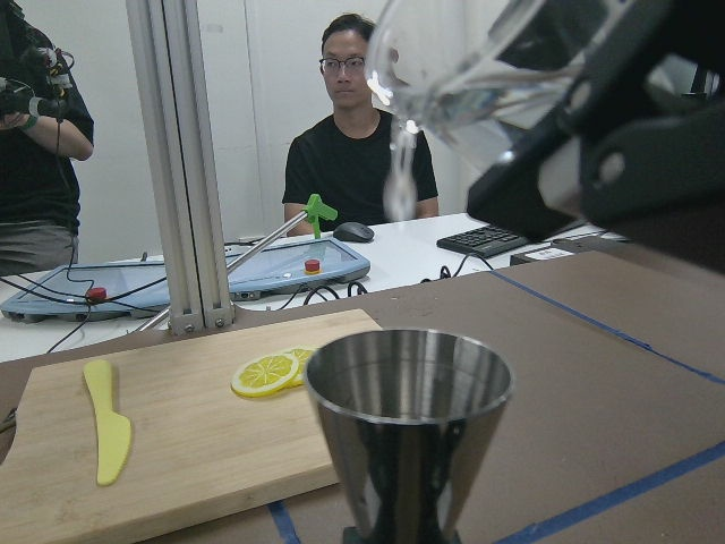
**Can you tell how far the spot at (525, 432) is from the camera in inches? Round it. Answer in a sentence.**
The spot at (525, 432) sits about 16 inches away.

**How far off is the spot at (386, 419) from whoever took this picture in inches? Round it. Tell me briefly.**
Estimated at 6 inches.

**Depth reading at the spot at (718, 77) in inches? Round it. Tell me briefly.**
Somewhere near 3 inches.

